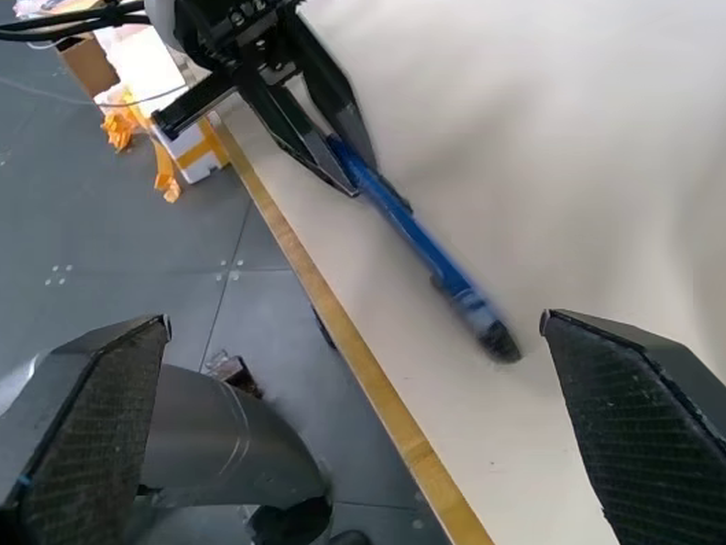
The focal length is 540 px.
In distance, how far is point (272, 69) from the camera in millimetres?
227

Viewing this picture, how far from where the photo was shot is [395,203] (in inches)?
7.59

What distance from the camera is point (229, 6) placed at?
0.201 metres

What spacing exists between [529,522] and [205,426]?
30.5 centimetres

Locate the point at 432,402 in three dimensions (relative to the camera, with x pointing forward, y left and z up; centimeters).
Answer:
(15.6, -2.0, -3.7)

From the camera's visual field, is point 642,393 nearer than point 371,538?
Yes

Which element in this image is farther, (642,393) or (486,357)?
(486,357)

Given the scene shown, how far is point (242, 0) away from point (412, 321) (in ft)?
0.443

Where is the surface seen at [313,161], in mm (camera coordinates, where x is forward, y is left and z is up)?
(206, 19, 42)

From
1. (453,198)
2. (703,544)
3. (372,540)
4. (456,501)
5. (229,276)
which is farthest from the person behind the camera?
(229,276)

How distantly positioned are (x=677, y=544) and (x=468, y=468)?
77mm

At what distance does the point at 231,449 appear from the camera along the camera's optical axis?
16.34 inches

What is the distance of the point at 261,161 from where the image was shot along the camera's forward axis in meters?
0.232

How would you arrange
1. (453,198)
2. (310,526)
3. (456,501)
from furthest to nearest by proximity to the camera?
(310,526), (453,198), (456,501)

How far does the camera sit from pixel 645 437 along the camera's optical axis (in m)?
0.074

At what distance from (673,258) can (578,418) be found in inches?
3.65

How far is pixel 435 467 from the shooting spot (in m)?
0.146

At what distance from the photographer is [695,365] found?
0.074m

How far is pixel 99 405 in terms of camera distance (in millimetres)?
71

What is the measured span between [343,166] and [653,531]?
16.1 centimetres

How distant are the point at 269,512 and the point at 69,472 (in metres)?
0.559

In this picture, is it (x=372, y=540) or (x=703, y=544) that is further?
(x=372, y=540)

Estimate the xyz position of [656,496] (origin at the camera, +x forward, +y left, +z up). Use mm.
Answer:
(72, -38, -29)
